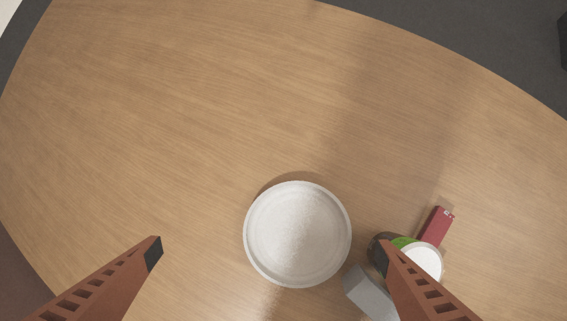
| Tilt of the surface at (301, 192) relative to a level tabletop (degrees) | 25 |
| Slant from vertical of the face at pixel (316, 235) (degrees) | 90 |
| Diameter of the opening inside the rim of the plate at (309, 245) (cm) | 13.1 |
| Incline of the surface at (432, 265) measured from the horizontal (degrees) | 0 |
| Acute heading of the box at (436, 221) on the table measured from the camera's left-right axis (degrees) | 56 |
